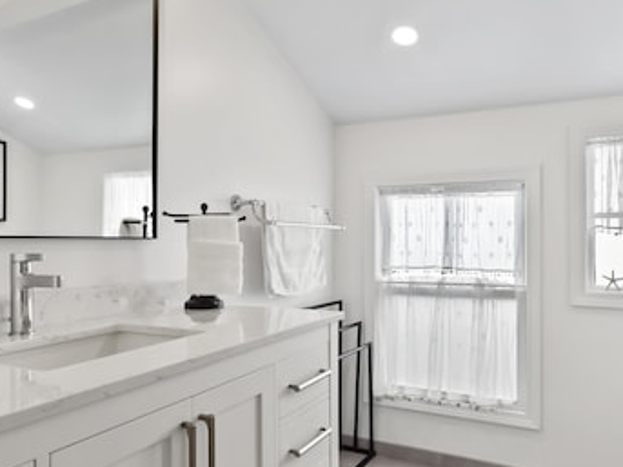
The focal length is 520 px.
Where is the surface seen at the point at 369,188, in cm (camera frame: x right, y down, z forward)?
(34, -26, 305)

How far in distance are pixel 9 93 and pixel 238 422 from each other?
3.48ft

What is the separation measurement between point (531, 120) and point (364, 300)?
4.33 feet

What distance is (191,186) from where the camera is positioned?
2019 mm

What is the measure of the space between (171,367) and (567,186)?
2.24 metres

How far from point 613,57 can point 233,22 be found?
1.64 meters

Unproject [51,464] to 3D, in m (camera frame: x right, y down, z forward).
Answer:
(-0.39, 0.34, 0.77)

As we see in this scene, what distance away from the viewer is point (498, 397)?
2687 mm

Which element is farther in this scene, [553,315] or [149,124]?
[553,315]

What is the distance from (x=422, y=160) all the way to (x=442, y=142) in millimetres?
143

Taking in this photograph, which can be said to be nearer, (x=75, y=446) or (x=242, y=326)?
(x=75, y=446)

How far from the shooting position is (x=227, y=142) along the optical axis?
2231mm

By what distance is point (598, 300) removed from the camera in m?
2.48

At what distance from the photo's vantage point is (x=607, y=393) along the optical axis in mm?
2445

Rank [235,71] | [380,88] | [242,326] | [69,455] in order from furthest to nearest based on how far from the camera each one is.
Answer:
[380,88]
[235,71]
[242,326]
[69,455]

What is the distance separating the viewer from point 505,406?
2669mm

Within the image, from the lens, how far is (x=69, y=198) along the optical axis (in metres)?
1.58

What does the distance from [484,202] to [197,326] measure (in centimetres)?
184

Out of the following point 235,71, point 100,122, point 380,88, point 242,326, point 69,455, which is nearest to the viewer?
point 69,455

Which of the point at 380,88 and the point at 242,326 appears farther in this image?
the point at 380,88

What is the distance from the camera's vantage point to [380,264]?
9.92ft

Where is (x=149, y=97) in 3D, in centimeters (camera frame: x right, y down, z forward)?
(-55, -46, 182)

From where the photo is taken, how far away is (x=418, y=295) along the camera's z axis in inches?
115
